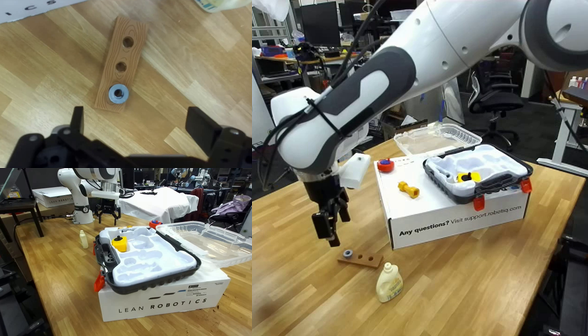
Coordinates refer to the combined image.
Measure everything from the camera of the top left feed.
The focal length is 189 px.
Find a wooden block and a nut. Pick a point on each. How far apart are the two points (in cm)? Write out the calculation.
Wooden block: at (124, 54), depth: about 23.4 cm
Nut: at (113, 95), depth: about 24.1 cm
Offset in the image plane: about 5.2 cm
Depth offset = 24.1 - 23.4 = 0.7 cm
Distance = sqrt(offset in the image plane^2 + depth offset^2) = sqrt(5.2^2 + 0.7^2) = 5.2 cm
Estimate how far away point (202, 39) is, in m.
0.25
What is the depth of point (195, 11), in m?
0.24
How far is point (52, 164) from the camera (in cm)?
11.4
